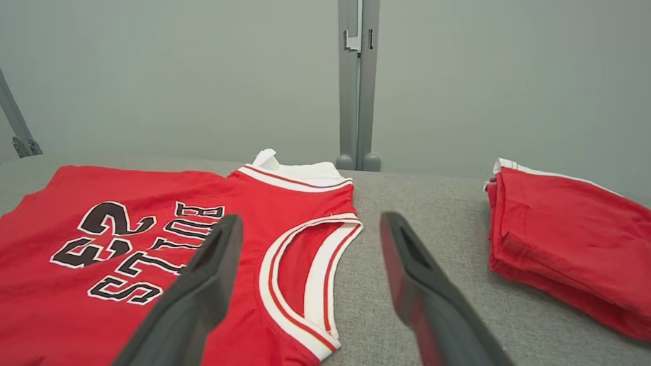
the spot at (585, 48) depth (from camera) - 59.7 cm
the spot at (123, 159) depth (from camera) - 53.0 cm
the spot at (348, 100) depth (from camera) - 72.0 cm
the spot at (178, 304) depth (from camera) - 7.1 cm
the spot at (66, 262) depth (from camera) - 30.4 cm
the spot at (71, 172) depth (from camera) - 45.4 cm
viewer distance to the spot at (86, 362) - 21.7 cm
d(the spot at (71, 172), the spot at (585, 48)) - 81.2 cm
